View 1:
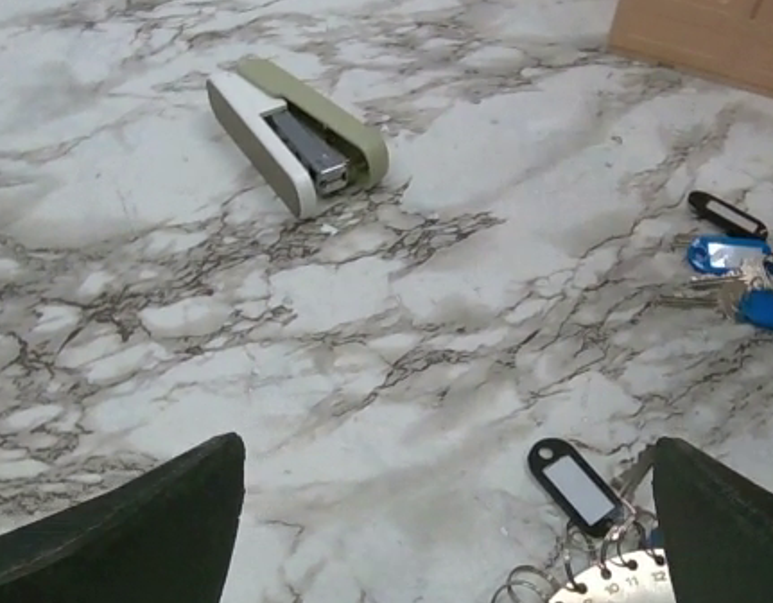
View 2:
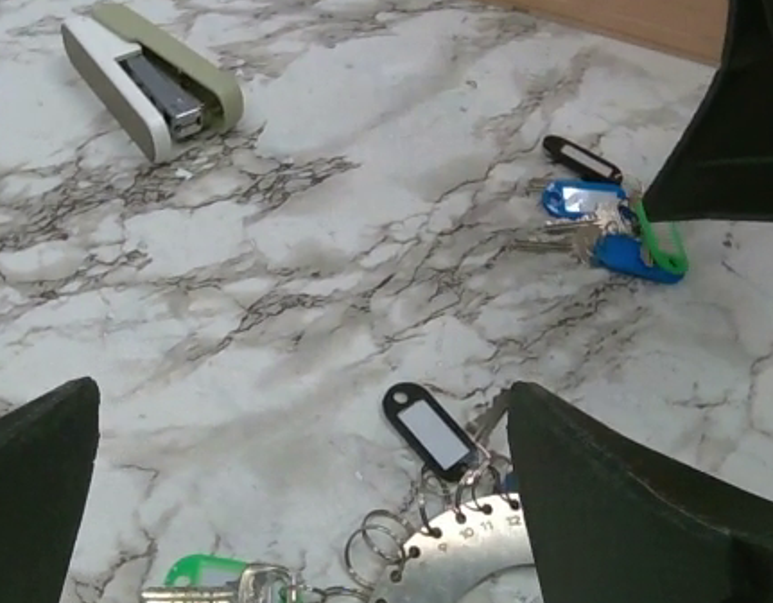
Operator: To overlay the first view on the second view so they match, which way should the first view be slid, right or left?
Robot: Left.
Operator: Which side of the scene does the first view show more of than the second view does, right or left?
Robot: Left.
